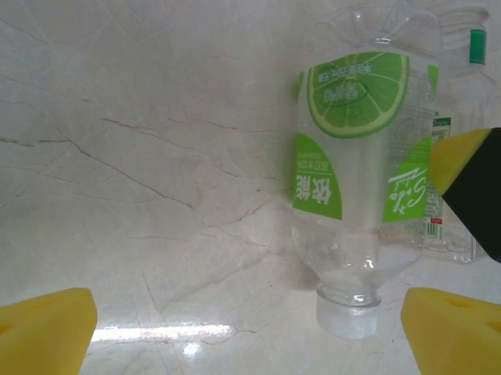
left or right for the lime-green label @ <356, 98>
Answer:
right
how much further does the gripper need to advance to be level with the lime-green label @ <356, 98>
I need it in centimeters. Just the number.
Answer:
6.5
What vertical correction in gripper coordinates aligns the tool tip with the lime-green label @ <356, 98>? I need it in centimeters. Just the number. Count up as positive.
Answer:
5.0
